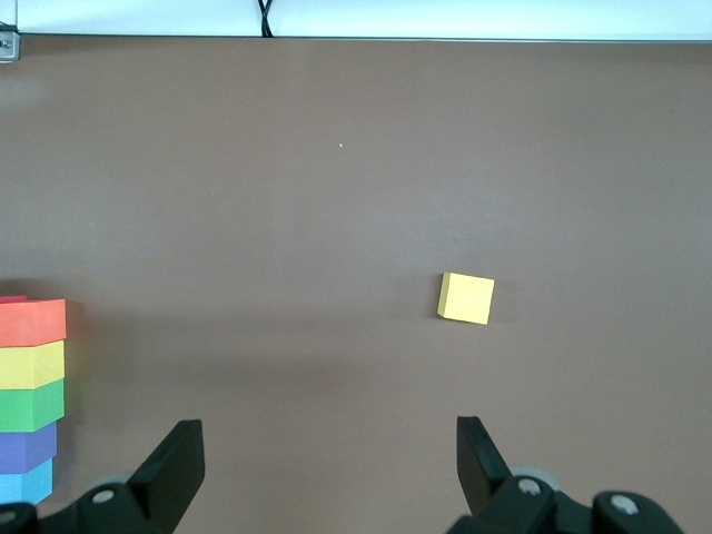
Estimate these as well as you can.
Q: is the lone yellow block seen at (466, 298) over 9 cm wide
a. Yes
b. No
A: b. No
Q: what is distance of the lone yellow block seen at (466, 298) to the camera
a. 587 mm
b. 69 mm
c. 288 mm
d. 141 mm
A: a. 587 mm
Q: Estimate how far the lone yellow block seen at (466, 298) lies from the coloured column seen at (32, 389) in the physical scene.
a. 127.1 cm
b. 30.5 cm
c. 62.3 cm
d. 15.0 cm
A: c. 62.3 cm
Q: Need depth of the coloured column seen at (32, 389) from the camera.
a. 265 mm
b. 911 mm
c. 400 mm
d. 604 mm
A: d. 604 mm
